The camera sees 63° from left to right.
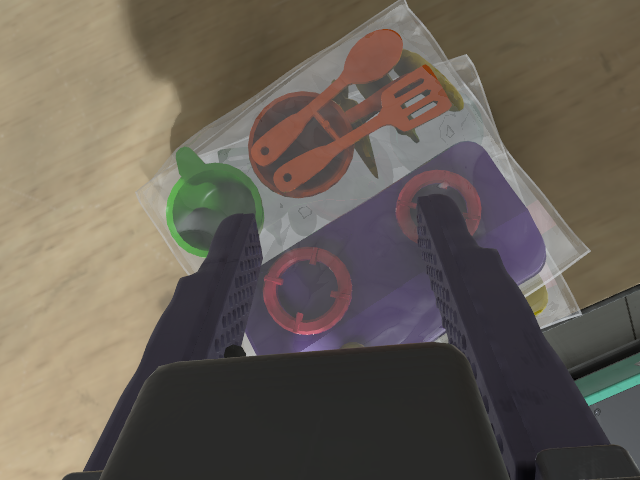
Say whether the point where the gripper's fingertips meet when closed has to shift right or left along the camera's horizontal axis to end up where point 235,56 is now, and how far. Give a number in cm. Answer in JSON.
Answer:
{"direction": "left", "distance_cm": 4.0}

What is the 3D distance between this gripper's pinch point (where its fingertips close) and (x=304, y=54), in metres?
0.09

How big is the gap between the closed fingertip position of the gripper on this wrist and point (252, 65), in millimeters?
89

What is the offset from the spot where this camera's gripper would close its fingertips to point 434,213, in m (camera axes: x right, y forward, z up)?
(0.027, -0.019, 0.004)

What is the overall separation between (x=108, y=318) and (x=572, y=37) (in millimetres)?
213

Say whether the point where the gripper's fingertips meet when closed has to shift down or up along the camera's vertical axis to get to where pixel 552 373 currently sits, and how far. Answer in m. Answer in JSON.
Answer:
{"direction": "down", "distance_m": 0.026}

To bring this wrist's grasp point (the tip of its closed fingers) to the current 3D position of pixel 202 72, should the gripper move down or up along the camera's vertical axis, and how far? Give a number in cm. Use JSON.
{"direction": "up", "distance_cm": 6.5}

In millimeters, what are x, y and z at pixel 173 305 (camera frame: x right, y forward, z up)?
(-34, 122, -15)

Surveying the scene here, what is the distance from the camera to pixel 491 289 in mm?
111

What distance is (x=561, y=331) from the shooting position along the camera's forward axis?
104.9 centimetres

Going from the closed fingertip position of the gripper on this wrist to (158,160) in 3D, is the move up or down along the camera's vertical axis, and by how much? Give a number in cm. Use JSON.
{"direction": "up", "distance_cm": 2.9}

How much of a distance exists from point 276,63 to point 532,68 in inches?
3.99

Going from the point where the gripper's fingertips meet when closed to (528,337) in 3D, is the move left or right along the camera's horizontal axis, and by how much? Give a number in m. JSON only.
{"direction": "right", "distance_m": 0.033}

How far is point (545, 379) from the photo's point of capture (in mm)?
87

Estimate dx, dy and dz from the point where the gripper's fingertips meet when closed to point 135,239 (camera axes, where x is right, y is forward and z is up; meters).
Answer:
(-0.080, 0.043, -0.004)

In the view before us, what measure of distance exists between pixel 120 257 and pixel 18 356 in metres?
0.06

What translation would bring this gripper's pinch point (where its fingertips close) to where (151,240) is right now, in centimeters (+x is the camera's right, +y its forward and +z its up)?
(-7.3, 4.3, -0.4)

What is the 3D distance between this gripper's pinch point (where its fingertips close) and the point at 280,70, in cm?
8.3

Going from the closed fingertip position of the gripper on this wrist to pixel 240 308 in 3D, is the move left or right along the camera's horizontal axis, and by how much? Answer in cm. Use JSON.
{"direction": "left", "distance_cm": 2.6}

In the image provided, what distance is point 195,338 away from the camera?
109mm
